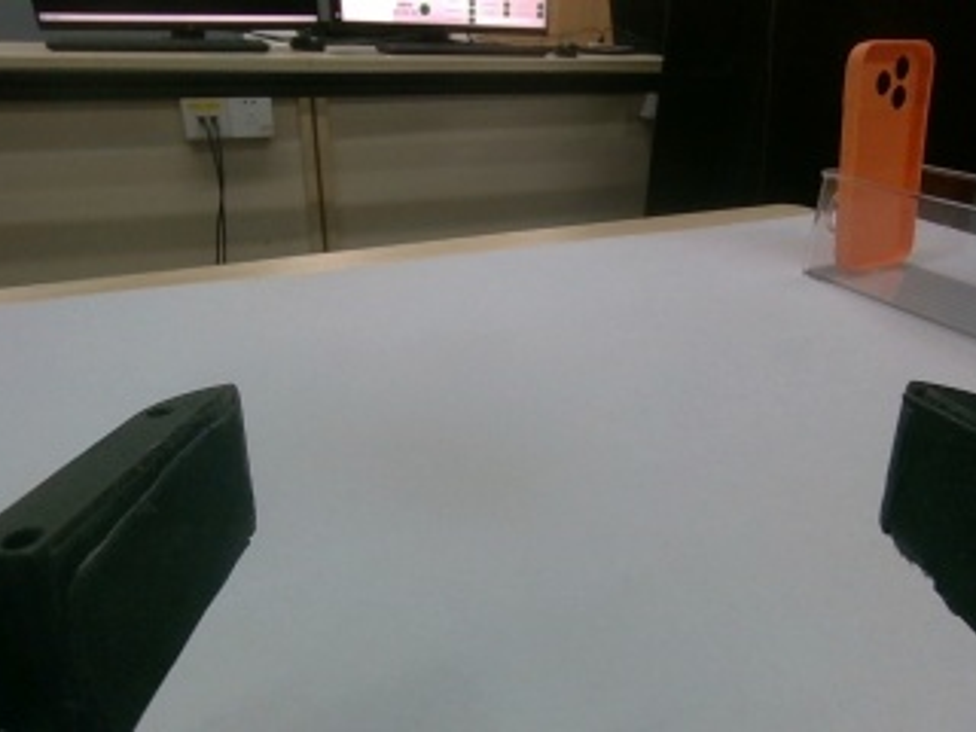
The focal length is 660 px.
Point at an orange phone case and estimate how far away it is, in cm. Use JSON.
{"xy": [889, 65], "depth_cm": 44.5}
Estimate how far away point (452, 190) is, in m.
1.659
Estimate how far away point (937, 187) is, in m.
0.467
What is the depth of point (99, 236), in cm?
130.8
